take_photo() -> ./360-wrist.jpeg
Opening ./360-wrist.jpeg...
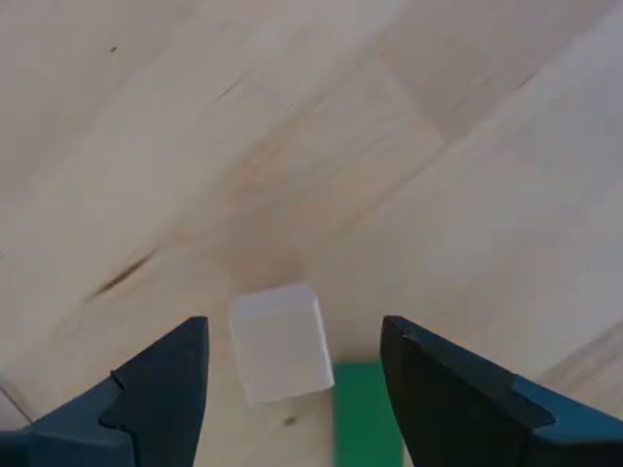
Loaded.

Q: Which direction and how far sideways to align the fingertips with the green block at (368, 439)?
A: The horizontal offset in the image from the tool tip to the green block at (368, 439) is 4.0cm to the right.
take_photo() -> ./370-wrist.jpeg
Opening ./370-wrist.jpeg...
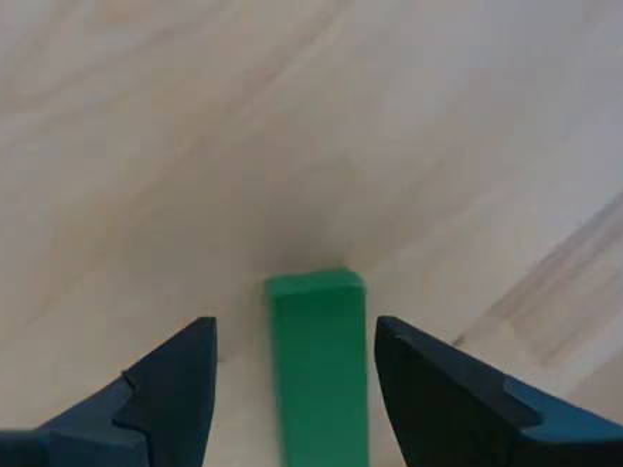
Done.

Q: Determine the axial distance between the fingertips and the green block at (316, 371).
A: The fingertips would come level with the green block at (316, 371) after a forward move of 1.3cm.
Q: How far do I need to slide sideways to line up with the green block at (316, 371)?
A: I need to move sideways to line up with the green block at (316, 371), and the move is 0.9cm to the right.
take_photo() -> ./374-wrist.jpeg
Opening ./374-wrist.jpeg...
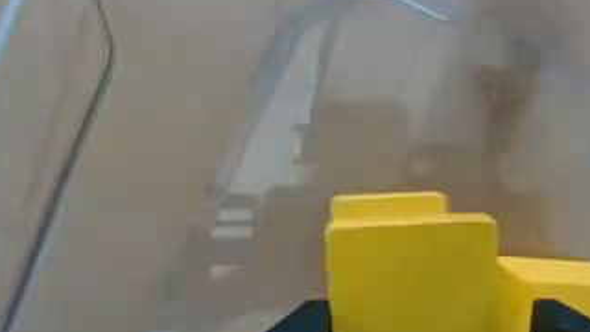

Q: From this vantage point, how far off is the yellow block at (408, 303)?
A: The yellow block at (408, 303) sits 12.0cm from the camera.
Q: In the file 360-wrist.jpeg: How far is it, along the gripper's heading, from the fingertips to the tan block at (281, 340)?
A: The approach depth from the fingertips to the tan block at (281, 340) is about 5.2cm.
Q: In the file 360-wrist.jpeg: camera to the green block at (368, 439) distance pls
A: Judging by eye, the green block at (368, 439) is 18.9cm from the camera.
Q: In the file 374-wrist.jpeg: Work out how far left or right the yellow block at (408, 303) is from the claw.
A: Lining my fingers up with the yellow block at (408, 303) takes a sideways move of 0.2cm to the left.
